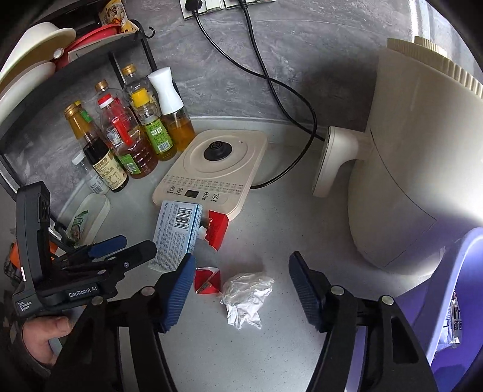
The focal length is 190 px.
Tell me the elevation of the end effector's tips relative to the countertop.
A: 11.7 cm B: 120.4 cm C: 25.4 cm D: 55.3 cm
A: 11.7 cm
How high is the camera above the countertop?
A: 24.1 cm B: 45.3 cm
A: 24.1 cm
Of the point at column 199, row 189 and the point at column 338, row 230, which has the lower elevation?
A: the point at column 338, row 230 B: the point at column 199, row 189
A: the point at column 338, row 230
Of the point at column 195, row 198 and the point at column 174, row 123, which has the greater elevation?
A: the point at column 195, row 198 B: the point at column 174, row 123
B: the point at column 174, row 123
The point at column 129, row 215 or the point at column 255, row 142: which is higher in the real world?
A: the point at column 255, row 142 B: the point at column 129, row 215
A: the point at column 255, row 142
